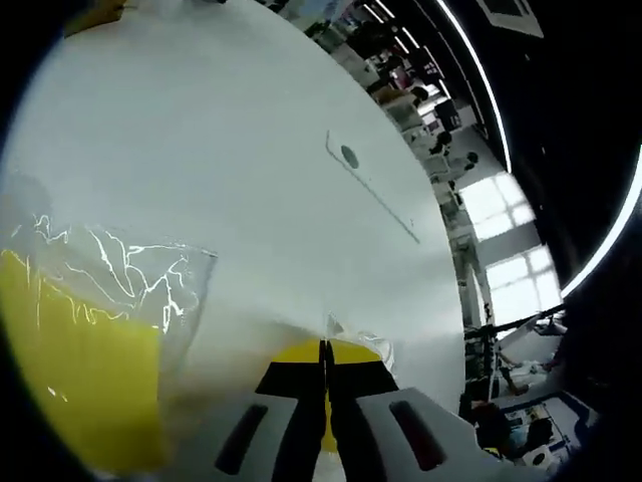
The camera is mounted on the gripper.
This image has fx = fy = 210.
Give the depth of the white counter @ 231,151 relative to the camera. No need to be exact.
144 millimeters.
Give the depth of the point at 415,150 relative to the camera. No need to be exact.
2475 millimeters.
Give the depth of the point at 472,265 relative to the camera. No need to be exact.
3854 millimeters.
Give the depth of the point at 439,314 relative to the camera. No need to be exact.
402 millimeters.
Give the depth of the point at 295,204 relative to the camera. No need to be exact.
180 millimeters.
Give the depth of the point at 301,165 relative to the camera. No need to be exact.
204 millimeters.
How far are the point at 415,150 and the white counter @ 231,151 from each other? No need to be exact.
2898 millimeters.
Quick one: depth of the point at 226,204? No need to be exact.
130 millimeters.
